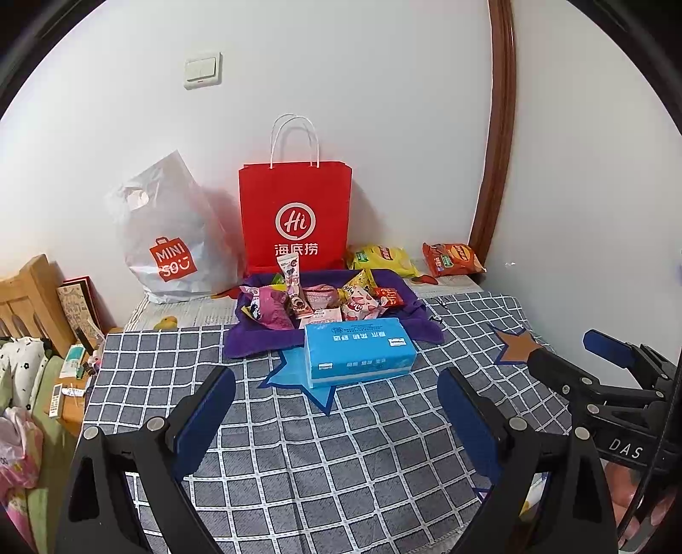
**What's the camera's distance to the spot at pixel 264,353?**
I'd say 41.1 cm.

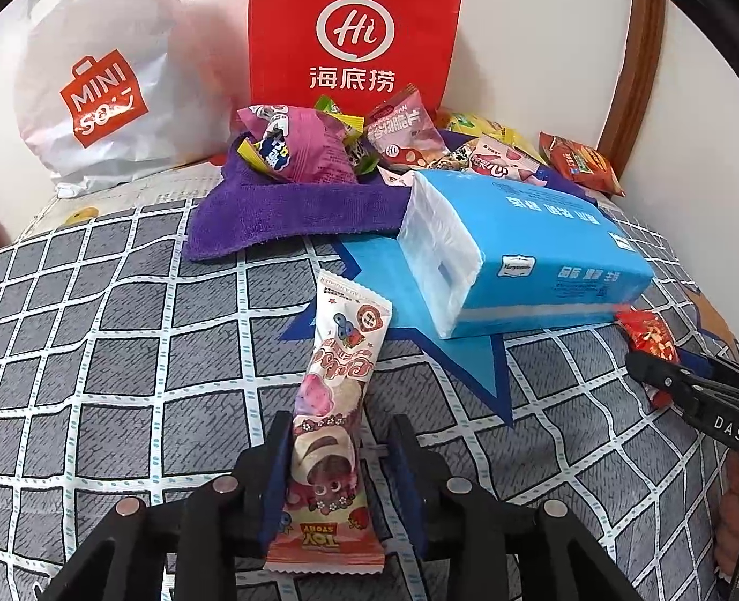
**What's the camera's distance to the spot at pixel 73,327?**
I'd say 12.9 cm.

